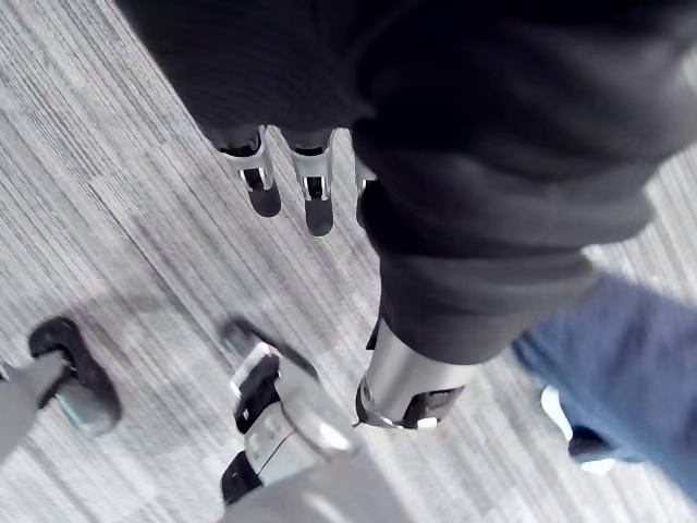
- Which of these is closer to the viewer: the spot at pixel (x=476, y=316) or the spot at pixel (x=178, y=217)? Use a full sentence.
- Depth-wise, of the spot at pixel (x=476, y=316) and the spot at pixel (x=178, y=217), the nearer is the spot at pixel (x=476, y=316).
- Looking at this photo, what's the depth of the spot at pixel (x=197, y=245)? Use a full sentence.
- Seen from the camera, the spot at pixel (x=197, y=245) lies at a depth of 54.5 cm.
- what is distance of the spot at pixel (x=108, y=171) to the camera
Use a full sentence.
- The distance from the camera to the spot at pixel (x=108, y=171) is 51.3 cm.
